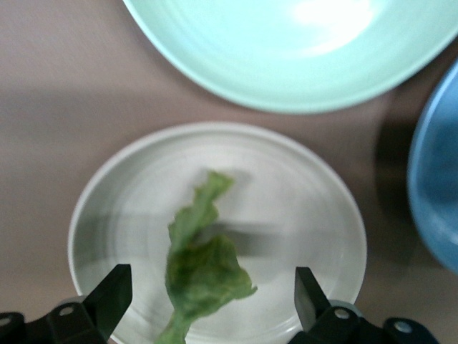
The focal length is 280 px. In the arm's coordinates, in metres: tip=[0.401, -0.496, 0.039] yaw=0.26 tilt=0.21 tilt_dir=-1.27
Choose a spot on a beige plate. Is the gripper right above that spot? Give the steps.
Beige plate: at (300, 208)
Going straight down, the gripper lands at: (214, 276)
Error right in the image ≈ 0.057 m
Error up in the image ≈ 0.031 m
Image right, in the arm's axes = (cos(yaw), sin(yaw)) = (cos(0.26), sin(0.26)) = (0.966, 0.257)
Image up, in the arm's axes = (-sin(yaw), cos(yaw)) = (-0.257, 0.966)
Move = error right × image right + error up × image up = 0.057 × (0.966, 0.257) + 0.031 × (-0.257, 0.966) = (0.047, 0.045) m
Target = tip + move = (0.401, -0.496) + (0.047, 0.045) = (0.448, -0.451) m
Distance to move = √(0.047² + 0.045²) = 0.065 m
Lined up (within 0.02 m)? 0.065 ≥ 0.02, so no
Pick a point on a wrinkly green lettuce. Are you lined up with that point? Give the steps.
Wrinkly green lettuce: at (200, 265)
Going straight down, the gripper lands at: (214, 276)
Error right in the image ≈ -0.009 m
Error up in the image ≈ 0.005 m
Image right, in the arm's axes = (cos(yaw), sin(yaw)) = (cos(0.26), sin(0.26)) = (0.966, 0.257)
Image up, in the arm's axes = (-sin(yaw), cos(yaw)) = (-0.257, 0.966)
Move = error right × image right + error up × image up = -0.009 × (0.966, 0.257) + 0.005 × (-0.257, 0.966) = (-0.010, 0.003) m
Target = tip + move = (0.401, -0.496) + (-0.010, 0.003) = (0.391, -0.493) m
Distance to move = √((-0.010)² + 0.003²) = 0.010 m
Lined up (within 0.02 m)? 0.010 < 0.02, so yes
